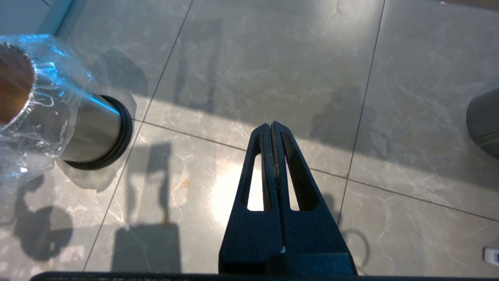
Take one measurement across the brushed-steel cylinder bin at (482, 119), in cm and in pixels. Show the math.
True size ≈ 14.3 cm
Endpoints: (482, 92), (482, 149)
Size in the image = 149 − 92 = 57 px
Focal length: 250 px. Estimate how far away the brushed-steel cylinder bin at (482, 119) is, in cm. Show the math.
Depth = focal length × true size ÷ size in the image = 250 × 14.3 ÷ 57 = 62.7 cm
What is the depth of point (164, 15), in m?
0.785
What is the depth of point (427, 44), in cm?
69.3
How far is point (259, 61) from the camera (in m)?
0.728
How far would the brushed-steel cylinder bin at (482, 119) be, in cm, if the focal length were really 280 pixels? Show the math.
Depth = focal length × true size ÷ size in the image = 280 × 14.3 ÷ 57 = 70.2 cm
